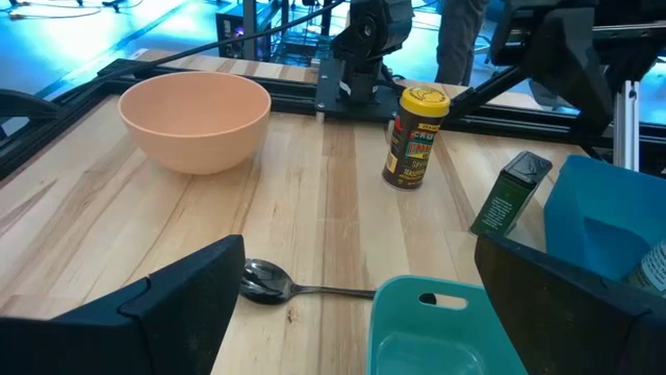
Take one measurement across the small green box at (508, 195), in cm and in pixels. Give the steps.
True span ≈ 3.3 cm
Endpoints: (493, 185), (525, 206)
Span in the image = √((525 - 493)² + (206 - 185)²) = 38 px
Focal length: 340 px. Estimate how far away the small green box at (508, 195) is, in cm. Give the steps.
Distance from the camera = focal length × true span / span in the image = 340 × 3.3 / 38 = 29.5 cm
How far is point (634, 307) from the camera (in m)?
0.061
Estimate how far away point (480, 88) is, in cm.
48.1
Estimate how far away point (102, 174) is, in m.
0.355
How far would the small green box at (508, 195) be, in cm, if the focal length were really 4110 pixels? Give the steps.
Distance from the camera = focal length × true span / span in the image = 4110 × 3.3 / 38 = 356.9 cm
